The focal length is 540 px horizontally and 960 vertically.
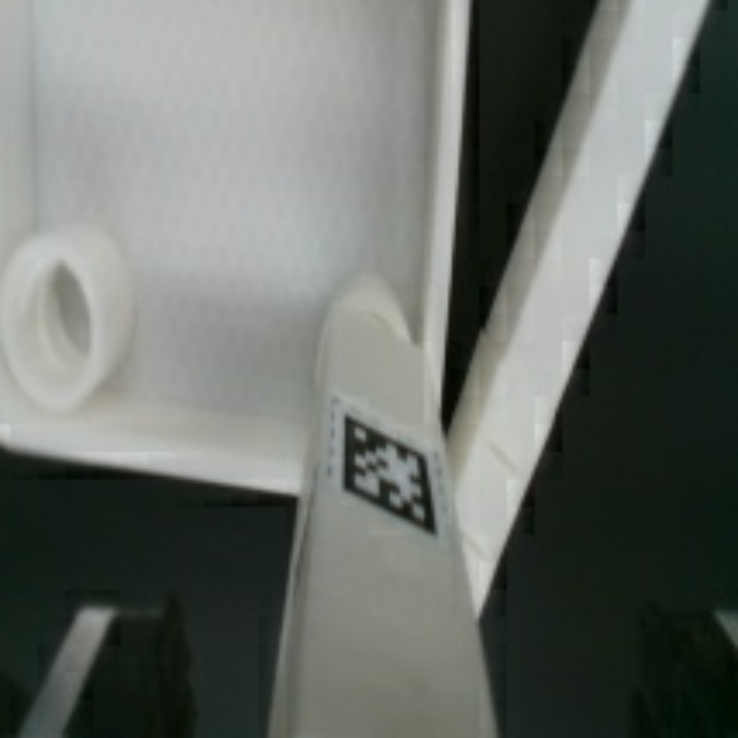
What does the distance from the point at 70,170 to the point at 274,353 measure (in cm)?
8.1

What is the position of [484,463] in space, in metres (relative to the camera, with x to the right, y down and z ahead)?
(0.039, 0.018, 0.183)

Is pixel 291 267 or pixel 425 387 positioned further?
pixel 291 267

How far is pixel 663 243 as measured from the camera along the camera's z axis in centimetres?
20.4

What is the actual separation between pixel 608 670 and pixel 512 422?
3.65 inches

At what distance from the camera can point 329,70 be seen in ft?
0.63

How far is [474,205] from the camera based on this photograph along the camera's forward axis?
20.2cm

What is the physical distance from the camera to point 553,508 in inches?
8.57

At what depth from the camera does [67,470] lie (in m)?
0.21

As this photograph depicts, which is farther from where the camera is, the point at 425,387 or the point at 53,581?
the point at 53,581

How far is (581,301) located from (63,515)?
0.649ft

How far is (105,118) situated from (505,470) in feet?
0.51

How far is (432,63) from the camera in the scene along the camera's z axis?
0.633 feet

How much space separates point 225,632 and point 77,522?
6.3cm

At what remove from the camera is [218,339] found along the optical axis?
20.6 cm

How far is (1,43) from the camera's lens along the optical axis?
0.19m

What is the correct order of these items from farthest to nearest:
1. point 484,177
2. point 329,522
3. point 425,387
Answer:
1. point 484,177
2. point 425,387
3. point 329,522

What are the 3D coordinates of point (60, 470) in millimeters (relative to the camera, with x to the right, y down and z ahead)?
(-120, 22, 214)

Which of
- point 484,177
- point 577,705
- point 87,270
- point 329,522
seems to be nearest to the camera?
point 329,522

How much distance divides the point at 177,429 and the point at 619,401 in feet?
0.55

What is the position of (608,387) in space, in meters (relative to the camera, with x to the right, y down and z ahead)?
(0.093, 0.004, 0.211)

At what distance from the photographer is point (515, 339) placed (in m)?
0.18
